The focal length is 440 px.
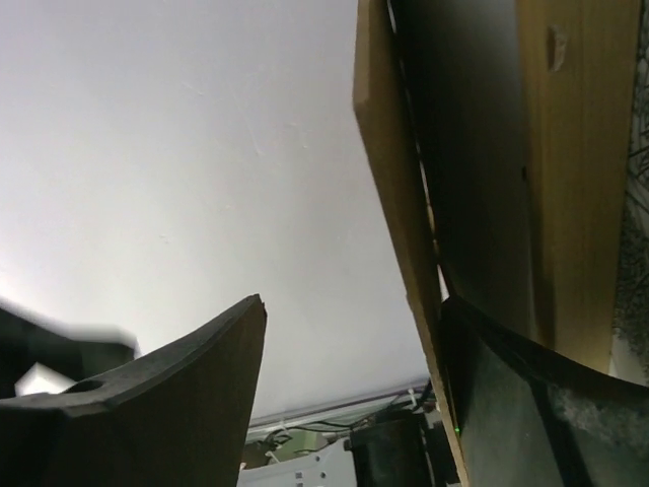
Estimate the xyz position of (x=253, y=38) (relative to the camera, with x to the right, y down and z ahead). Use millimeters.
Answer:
(-87, -250, 542)

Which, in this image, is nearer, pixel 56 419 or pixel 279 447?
pixel 56 419

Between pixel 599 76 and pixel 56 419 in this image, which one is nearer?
pixel 56 419

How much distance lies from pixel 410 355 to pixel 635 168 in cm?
75.6

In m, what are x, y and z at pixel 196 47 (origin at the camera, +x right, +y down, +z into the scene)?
(-0.157, -0.241, 0.551)

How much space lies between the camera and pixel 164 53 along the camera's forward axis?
55.7 cm

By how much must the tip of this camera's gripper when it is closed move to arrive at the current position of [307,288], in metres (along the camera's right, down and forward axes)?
(-0.036, 0.055, 0.581)

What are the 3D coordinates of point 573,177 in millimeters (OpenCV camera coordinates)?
(51, -14, 86)

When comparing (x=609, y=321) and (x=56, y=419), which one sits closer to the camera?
(x=56, y=419)

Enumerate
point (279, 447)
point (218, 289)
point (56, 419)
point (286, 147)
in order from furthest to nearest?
point (279, 447), point (218, 289), point (286, 147), point (56, 419)

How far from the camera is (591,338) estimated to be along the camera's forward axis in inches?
4.30

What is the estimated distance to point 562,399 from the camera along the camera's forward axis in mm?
60

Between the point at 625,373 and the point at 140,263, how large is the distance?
0.713 metres

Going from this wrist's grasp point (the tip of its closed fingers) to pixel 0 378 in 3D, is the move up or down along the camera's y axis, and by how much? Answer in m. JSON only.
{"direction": "down", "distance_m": 0.054}

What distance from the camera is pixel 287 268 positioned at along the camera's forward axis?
0.711 meters

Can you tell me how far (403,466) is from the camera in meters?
0.423

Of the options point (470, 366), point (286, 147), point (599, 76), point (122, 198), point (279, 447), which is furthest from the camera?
point (279, 447)

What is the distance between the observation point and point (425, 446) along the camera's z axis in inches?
17.25

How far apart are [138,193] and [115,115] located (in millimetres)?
112

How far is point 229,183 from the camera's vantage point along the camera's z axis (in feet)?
2.104

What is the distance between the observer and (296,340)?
787 mm

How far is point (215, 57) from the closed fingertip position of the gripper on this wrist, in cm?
50.0

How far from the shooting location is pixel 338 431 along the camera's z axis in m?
0.856

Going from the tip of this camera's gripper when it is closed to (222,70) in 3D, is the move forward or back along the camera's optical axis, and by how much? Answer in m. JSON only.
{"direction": "forward", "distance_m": 0.414}

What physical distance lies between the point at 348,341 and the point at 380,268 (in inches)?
6.47

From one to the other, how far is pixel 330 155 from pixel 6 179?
464 millimetres

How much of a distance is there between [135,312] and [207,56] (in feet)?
1.472
